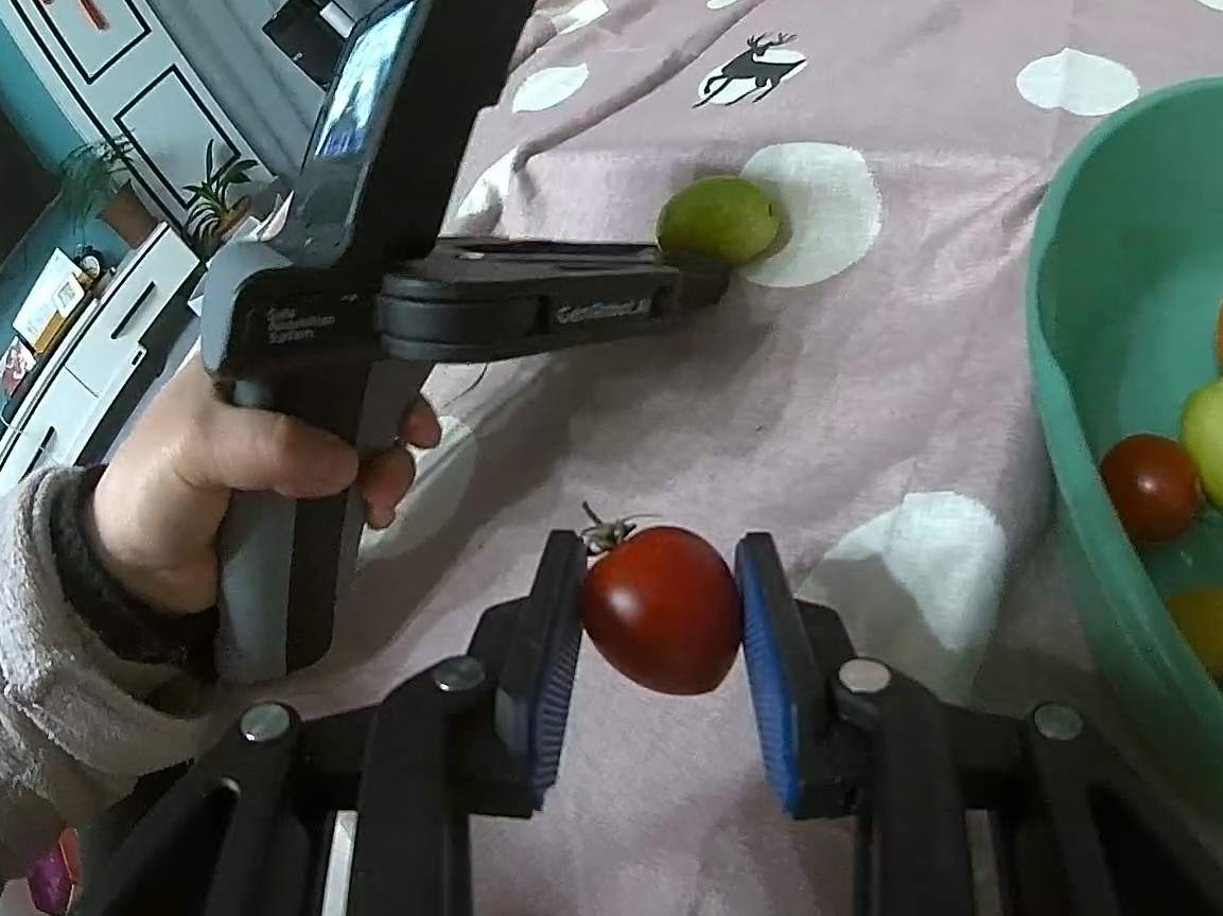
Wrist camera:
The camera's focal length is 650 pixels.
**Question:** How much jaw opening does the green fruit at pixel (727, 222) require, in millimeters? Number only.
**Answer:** 49

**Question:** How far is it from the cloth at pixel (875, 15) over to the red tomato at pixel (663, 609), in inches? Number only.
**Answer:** 16.6

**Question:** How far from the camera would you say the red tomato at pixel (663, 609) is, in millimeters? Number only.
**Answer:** 103

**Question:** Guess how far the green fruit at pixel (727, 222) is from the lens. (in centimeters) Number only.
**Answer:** 24.7

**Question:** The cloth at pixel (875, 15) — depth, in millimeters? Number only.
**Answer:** 374

